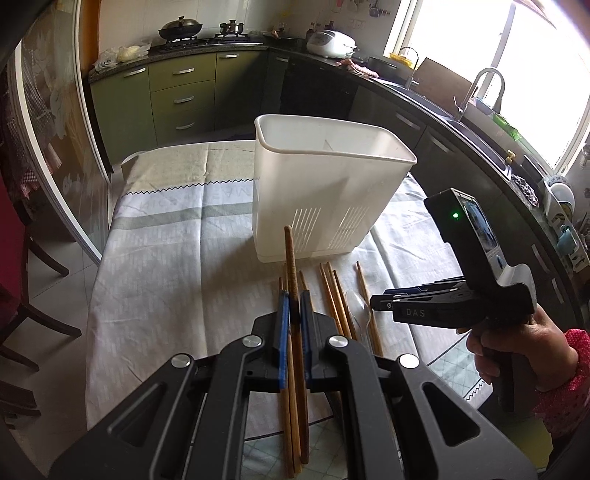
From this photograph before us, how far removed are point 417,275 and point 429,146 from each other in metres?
0.727

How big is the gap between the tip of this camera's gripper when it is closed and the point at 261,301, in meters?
0.121

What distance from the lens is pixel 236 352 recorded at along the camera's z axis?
73 millimetres

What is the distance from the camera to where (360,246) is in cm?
31.3

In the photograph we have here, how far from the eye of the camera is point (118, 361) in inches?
6.44

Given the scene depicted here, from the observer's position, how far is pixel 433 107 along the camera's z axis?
3.008ft

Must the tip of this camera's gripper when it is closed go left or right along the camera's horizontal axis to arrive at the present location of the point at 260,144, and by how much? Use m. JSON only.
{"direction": "left", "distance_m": 0.023}

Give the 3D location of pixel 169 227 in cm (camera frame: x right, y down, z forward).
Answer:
(-16.6, -2.0, 27.4)

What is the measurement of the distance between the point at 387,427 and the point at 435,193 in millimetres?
994

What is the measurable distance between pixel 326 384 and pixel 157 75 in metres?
1.653

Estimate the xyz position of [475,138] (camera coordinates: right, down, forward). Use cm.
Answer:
(96.0, -54.3, 80.7)

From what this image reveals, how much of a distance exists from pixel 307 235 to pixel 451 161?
81.5 cm

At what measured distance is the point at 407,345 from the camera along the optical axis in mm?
235

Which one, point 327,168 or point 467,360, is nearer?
point 327,168

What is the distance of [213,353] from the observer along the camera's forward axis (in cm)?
19.8

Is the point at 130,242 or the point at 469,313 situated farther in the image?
the point at 130,242

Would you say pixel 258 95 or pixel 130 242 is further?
pixel 258 95

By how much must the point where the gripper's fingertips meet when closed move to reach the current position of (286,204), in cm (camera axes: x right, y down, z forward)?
(-0.5, -6.7, 5.9)

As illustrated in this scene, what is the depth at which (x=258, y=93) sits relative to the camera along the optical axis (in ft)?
4.961

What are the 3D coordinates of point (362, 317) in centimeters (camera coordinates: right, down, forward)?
(8.2, 8.9, 25.0)

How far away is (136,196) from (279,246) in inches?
9.75

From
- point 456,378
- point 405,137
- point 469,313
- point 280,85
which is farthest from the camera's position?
point 280,85

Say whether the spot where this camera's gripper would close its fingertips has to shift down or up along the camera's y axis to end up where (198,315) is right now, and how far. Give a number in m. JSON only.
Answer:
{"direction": "down", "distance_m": 0.043}

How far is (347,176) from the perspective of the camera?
175mm

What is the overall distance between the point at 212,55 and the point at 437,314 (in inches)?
67.12

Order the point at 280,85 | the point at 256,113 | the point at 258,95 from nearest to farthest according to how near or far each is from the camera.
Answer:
1. the point at 280,85
2. the point at 258,95
3. the point at 256,113

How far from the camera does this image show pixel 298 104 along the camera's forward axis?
126.7cm
